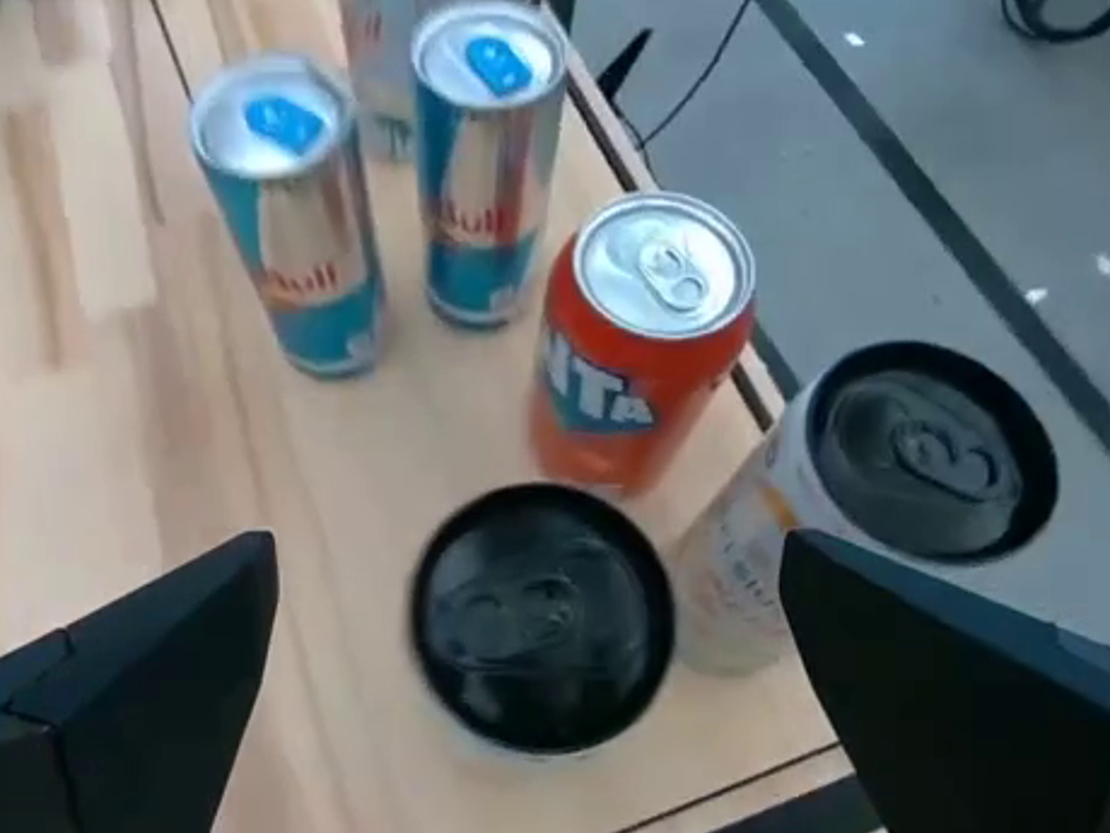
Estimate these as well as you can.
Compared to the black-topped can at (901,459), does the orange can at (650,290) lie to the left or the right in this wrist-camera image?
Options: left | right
left
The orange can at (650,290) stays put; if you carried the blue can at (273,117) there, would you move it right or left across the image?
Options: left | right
right
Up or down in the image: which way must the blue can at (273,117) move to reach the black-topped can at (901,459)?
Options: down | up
down
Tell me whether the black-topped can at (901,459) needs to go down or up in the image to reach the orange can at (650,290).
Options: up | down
up
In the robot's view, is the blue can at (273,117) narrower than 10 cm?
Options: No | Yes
Yes
